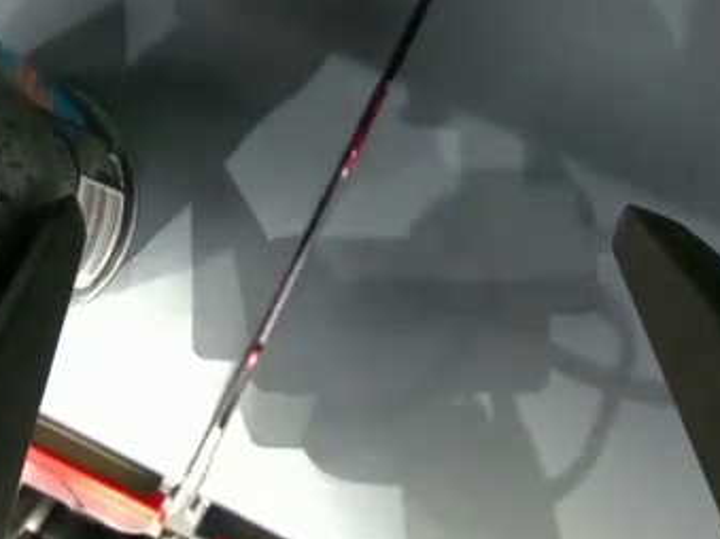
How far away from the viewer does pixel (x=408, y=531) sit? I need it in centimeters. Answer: It's roughly 19.1 cm from the lens.
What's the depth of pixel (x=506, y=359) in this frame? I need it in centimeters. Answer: That's 19.4 cm.
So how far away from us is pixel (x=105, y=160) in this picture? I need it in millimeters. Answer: Roughly 160 mm from the viewpoint.
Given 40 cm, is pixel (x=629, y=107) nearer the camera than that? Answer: Yes.
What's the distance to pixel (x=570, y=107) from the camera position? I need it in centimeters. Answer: Estimated at 20.0 cm.
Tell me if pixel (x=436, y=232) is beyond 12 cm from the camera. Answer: Yes.
